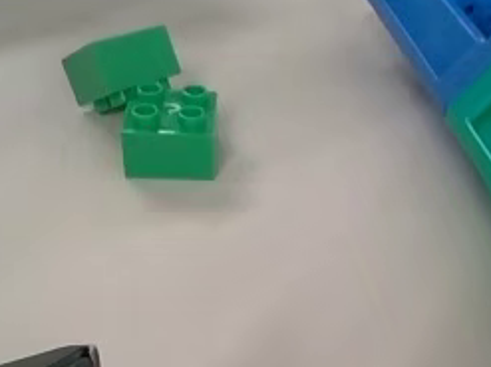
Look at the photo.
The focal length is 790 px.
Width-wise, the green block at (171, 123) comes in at 3.1 cm.
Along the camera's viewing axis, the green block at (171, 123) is 27.1 cm out.
